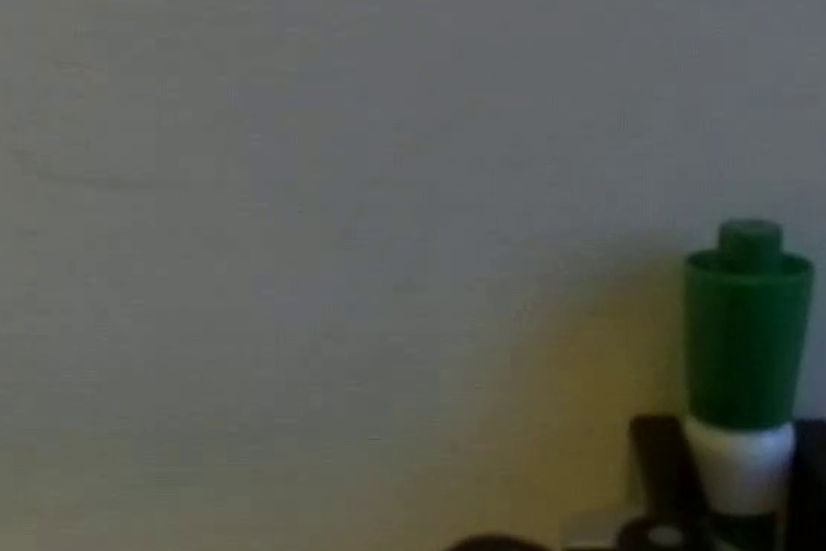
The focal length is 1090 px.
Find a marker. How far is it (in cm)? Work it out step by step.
Pixel: (748, 279)
Endpoints: (690, 414), (791, 414)
Apparent size = 791 - 690 = 101 px
Actual size ≈ 1.4 cm
Depth = focal length × actual size / apparent size = 1090 × 1.4 / 101 = 15.1 cm
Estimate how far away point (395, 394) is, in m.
0.177
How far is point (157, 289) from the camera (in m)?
0.175
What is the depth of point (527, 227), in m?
0.166
